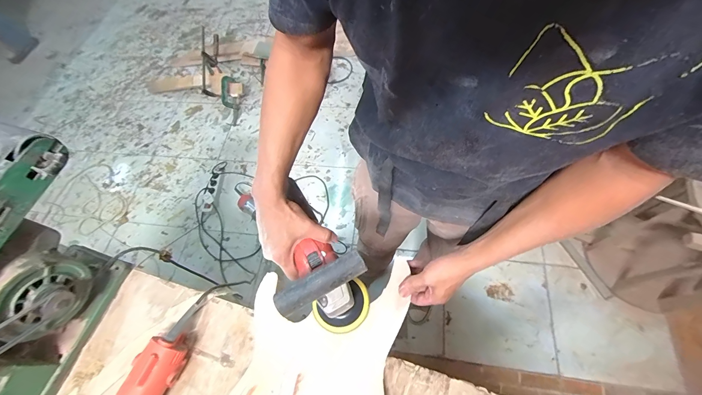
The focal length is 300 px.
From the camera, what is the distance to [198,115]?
1.765 m

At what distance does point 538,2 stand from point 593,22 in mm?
30

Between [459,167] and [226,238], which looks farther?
[226,238]

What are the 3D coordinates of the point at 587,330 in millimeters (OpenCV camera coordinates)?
(894, 502, 1130)

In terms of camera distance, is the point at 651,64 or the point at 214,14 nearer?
the point at 651,64

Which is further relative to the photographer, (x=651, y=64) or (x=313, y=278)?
(x=313, y=278)

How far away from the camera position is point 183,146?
1.679 meters

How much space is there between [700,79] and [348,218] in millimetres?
1259

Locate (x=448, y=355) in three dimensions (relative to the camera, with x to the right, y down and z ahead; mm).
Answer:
(367, 590, 1119)

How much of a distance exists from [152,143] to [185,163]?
0.280 m

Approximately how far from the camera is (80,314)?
0.561 meters

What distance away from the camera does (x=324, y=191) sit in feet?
4.827

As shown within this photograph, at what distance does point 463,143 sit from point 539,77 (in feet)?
0.301

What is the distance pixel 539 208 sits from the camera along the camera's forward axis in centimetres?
38.3

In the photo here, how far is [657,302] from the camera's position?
1.110 meters

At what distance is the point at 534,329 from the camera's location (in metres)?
1.144

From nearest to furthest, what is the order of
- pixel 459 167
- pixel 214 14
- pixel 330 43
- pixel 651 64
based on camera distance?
pixel 651 64 < pixel 459 167 < pixel 330 43 < pixel 214 14

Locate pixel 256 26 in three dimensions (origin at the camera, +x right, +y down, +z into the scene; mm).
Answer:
(-677, -1227, 2142)

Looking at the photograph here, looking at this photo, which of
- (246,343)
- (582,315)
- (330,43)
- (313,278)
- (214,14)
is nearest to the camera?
(313,278)

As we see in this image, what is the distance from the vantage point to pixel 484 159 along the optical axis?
0.303 m

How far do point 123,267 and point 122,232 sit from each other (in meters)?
1.014

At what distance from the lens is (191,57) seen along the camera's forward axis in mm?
1966

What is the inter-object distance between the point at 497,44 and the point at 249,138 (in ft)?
5.307
